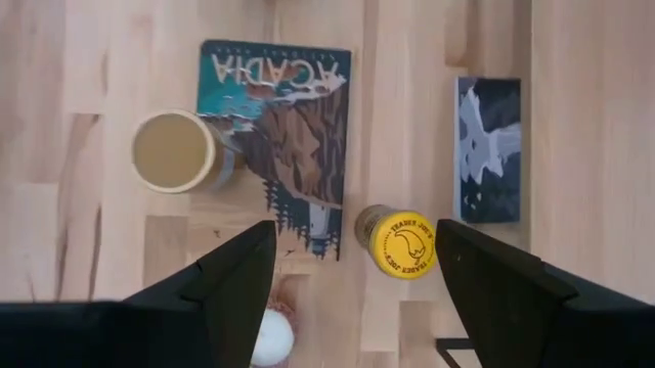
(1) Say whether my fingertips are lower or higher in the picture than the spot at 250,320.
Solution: higher
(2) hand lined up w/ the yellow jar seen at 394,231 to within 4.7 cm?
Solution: no
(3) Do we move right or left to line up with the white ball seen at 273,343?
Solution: left
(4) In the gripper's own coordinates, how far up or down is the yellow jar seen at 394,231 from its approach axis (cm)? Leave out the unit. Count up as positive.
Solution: -6.1
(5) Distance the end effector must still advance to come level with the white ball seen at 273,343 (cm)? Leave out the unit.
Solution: 14.4
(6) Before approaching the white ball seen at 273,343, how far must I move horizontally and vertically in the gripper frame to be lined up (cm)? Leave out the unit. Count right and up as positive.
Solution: -6.0, -19.5
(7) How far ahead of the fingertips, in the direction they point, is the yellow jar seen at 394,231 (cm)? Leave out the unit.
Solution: 11.7
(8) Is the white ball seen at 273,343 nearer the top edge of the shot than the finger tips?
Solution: no
